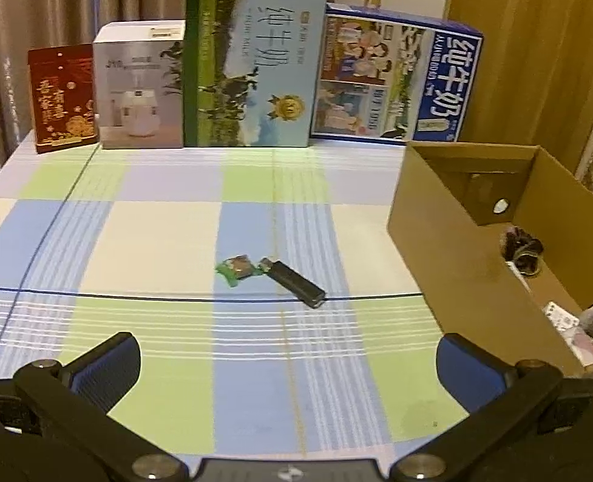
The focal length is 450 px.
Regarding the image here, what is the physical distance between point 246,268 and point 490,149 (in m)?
0.34

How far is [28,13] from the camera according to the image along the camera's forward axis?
1258mm

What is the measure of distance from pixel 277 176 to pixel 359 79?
225 mm

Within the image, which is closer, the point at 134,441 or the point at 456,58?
the point at 134,441

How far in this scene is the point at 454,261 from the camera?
427 millimetres

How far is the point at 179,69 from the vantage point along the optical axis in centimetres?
62.2

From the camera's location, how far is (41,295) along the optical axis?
17.10 inches

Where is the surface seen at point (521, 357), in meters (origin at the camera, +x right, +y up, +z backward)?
(0.184, -0.096, -0.330)

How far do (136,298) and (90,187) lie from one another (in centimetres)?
23.3

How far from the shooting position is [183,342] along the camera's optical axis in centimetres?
41.9

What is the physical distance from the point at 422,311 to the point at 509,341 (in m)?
0.15

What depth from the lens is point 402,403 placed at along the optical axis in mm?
387

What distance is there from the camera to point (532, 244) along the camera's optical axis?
53.6 cm

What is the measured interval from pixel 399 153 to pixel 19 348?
2.148 ft

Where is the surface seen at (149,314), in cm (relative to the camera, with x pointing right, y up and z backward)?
(-14.9, -7.5, -44.1)

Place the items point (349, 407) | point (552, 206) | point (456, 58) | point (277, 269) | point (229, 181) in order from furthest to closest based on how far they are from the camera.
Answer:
1. point (456, 58)
2. point (229, 181)
3. point (552, 206)
4. point (277, 269)
5. point (349, 407)

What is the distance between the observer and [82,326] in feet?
1.35

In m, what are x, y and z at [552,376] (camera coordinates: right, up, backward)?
(0.057, -0.030, -0.086)

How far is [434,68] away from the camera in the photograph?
27.89 inches

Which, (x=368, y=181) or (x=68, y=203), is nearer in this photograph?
(x=68, y=203)

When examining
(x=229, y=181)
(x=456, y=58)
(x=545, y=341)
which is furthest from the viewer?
(x=456, y=58)

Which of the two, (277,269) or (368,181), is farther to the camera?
(368,181)

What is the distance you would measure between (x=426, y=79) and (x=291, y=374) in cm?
55.7
